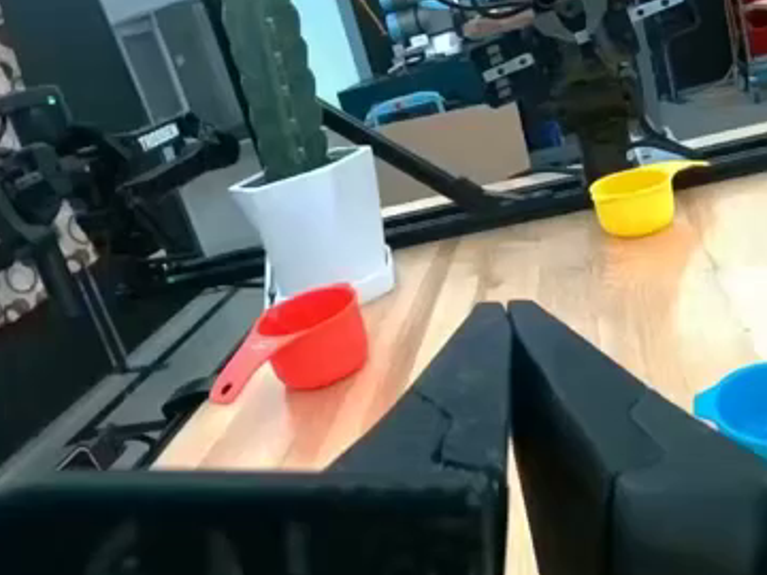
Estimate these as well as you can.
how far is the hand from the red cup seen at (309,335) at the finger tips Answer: Approximately 0.423 metres.
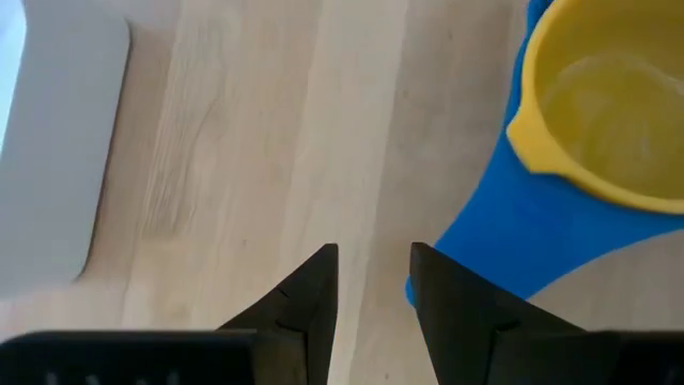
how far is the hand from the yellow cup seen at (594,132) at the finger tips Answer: Approximately 0.089 metres.
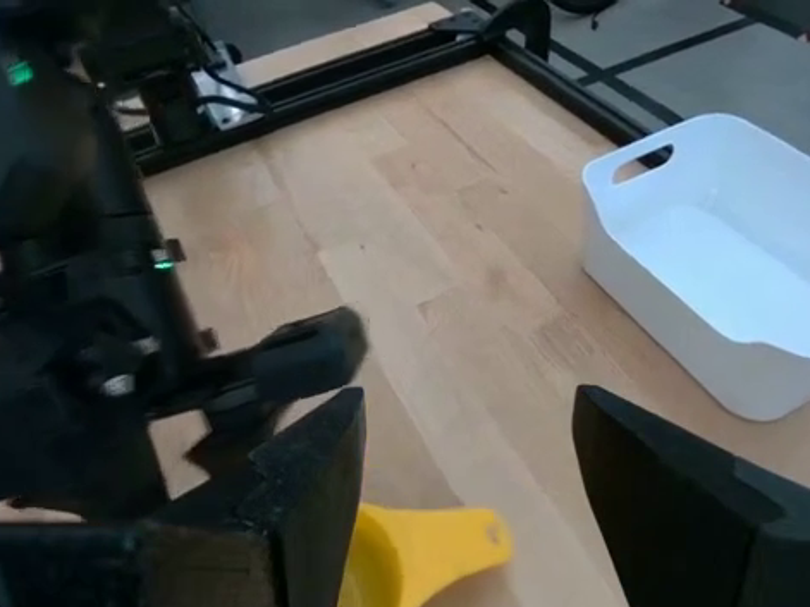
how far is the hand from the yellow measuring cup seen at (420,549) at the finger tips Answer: Approximately 0.179 metres.
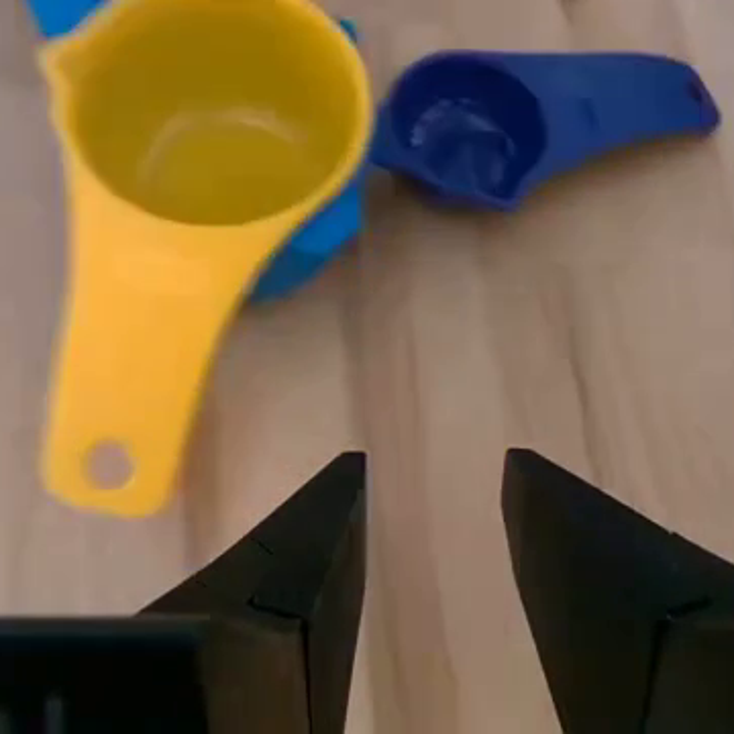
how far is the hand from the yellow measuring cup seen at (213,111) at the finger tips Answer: Approximately 0.136 metres.
